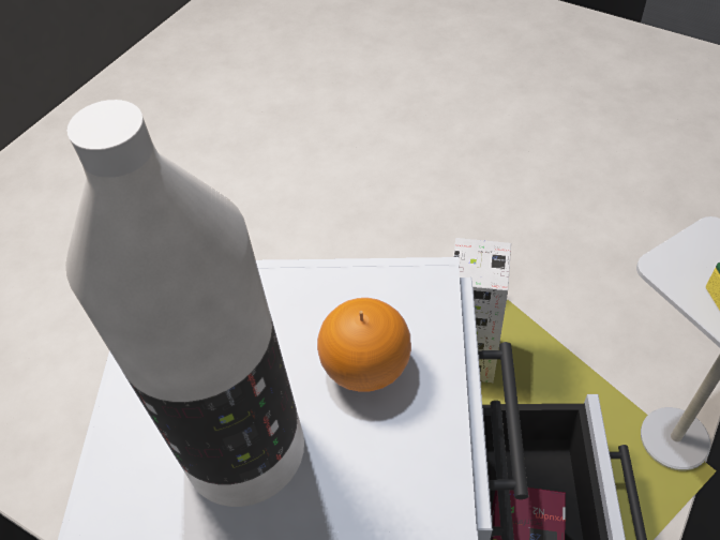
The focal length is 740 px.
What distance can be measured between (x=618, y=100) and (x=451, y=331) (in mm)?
840

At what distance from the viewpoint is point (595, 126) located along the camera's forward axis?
123.4 centimetres

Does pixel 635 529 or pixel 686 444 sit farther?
pixel 686 444

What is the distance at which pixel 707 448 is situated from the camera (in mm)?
868

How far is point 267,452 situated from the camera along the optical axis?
1.586 feet

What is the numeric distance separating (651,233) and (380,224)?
40.5 cm

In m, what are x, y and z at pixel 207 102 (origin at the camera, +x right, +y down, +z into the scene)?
(-0.268, -0.295, 1.328)

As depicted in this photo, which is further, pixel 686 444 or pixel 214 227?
pixel 686 444

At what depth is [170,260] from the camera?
13.24 inches

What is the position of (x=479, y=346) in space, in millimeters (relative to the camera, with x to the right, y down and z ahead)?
(143, 92, 887)

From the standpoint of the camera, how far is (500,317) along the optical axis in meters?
0.833

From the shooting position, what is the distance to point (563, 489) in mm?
846

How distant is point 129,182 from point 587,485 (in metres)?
0.638

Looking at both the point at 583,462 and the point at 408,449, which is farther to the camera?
the point at 583,462

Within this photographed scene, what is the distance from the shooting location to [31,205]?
119.6 cm

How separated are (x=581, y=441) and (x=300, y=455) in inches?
15.74

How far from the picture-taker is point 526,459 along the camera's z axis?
87.2 cm
